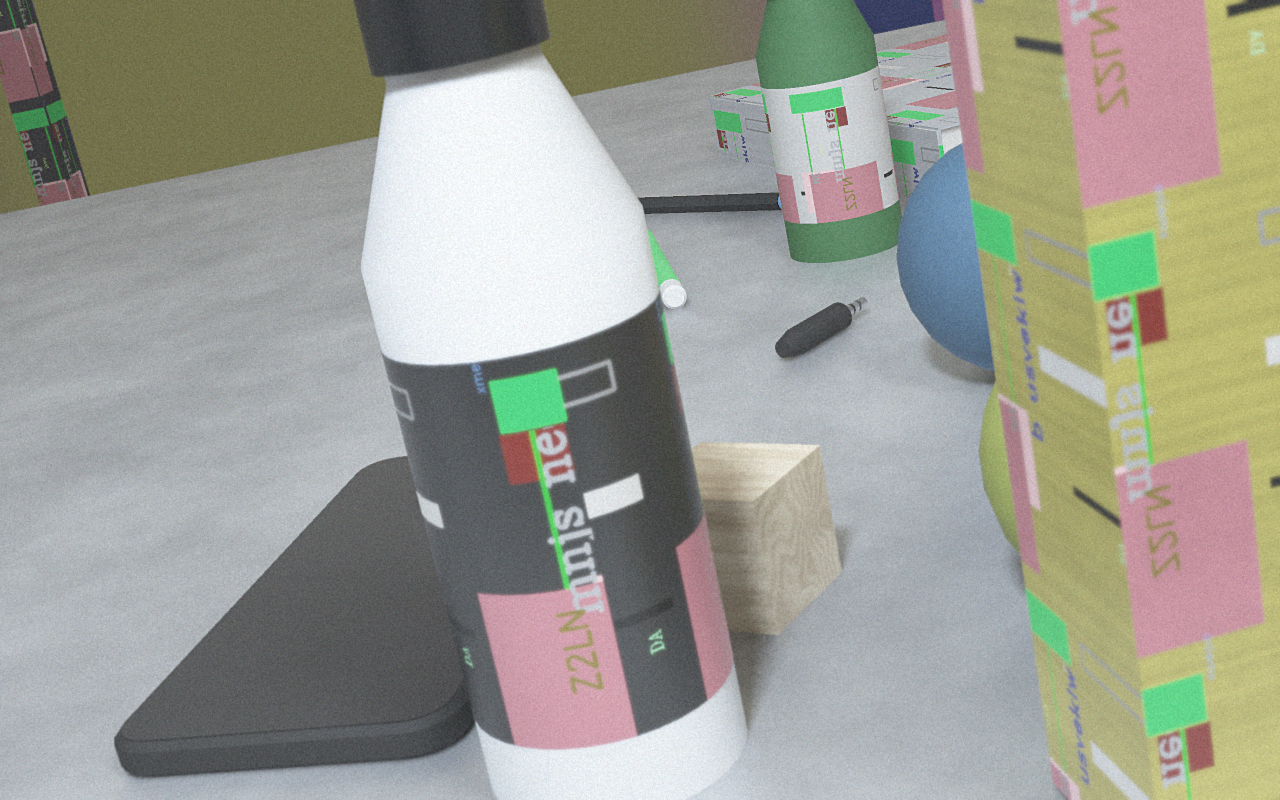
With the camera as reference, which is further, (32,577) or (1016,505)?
(32,577)

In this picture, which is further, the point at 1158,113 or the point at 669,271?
the point at 669,271

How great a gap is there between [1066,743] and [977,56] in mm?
109

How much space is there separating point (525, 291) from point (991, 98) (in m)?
0.079

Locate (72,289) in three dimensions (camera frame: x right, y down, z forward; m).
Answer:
(-0.287, -0.056, 0.884)

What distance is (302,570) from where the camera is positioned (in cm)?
42.3

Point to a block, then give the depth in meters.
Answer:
[767, 530], 0.354 meters

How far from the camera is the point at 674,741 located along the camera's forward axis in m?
0.301

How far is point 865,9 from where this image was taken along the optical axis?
132.84 inches

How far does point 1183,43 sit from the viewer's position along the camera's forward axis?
0.215 meters

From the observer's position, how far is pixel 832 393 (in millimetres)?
496

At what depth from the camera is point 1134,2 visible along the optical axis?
0.697 feet

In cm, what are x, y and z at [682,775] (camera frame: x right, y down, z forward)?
(0.7, 6.5, 30.3)

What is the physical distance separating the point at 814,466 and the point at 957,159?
0.126m

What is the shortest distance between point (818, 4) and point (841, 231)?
81 millimetres

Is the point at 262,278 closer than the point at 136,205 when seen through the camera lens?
Yes

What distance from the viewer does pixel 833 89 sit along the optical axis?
0.615m

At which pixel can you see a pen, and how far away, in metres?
(666, 277), 0.627 metres

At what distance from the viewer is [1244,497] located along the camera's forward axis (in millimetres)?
234
